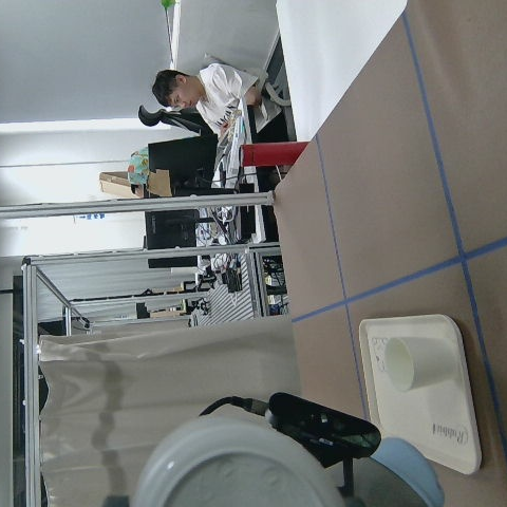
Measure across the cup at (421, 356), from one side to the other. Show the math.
Actual size ≈ 7.2 cm
Edge pixels: (421, 337), (421, 387)
Size in pixels = 387 − 337 = 50 px
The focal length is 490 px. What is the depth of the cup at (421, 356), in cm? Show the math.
Depth = focal length × actual size ÷ size in pixels = 490 × 7.2 ÷ 50 = 70.6 cm
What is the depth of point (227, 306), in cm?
257.5
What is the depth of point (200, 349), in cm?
196.5
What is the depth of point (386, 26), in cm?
101.3
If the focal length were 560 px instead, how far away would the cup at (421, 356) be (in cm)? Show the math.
Depth = focal length × actual size ÷ size in pixels = 560 × 7.2 ÷ 50 = 80.6 cm
